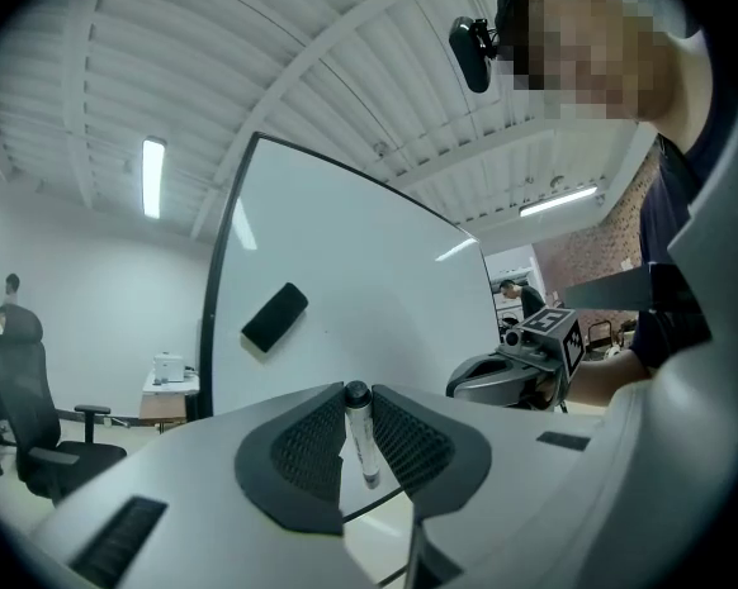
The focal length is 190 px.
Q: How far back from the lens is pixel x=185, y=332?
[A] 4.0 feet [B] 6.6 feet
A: B
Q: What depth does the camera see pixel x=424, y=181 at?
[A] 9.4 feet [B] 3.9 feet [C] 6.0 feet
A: C
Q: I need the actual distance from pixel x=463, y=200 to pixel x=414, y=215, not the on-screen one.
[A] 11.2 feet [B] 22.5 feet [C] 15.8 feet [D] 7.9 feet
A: D
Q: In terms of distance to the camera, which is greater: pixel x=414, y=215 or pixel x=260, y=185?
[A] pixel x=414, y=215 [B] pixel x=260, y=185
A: A
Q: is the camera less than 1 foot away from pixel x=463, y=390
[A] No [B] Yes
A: B
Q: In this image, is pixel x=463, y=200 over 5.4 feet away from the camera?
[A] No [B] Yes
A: B
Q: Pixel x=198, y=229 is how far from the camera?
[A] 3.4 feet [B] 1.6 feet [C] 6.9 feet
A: C
